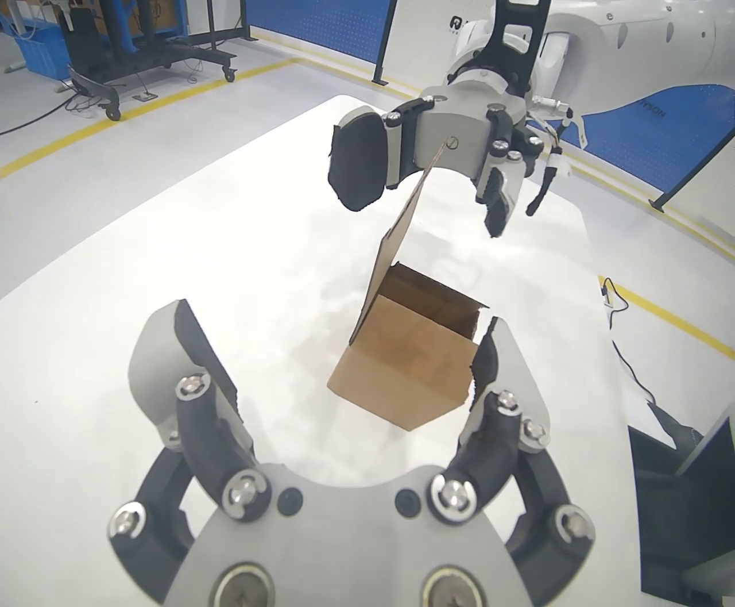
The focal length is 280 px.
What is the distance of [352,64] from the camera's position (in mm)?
2642

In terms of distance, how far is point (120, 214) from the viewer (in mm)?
1073

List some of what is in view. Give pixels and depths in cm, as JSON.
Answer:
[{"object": "box", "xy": [401, 367], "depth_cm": 16.9}]

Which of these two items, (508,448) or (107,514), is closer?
(508,448)

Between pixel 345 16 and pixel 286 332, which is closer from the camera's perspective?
pixel 286 332

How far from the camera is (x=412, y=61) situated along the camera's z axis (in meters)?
2.43

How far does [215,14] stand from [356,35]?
1.40 meters

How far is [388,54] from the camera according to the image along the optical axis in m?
2.46

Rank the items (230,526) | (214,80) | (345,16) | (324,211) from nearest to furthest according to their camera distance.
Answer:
(230,526), (324,211), (214,80), (345,16)

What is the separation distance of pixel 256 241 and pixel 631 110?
10.908ft

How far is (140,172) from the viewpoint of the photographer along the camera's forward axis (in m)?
1.24

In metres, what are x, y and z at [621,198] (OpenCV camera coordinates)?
(2.314, -0.946, 2.196)

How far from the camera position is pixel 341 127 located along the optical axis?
17.0 cm

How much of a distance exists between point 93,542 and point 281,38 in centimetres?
395.3

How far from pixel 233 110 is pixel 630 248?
284.3 cm

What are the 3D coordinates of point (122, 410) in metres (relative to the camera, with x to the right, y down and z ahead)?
(-0.163, 0.072, 0.187)

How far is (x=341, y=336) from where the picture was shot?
0.26m

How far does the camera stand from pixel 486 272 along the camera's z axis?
1.214ft
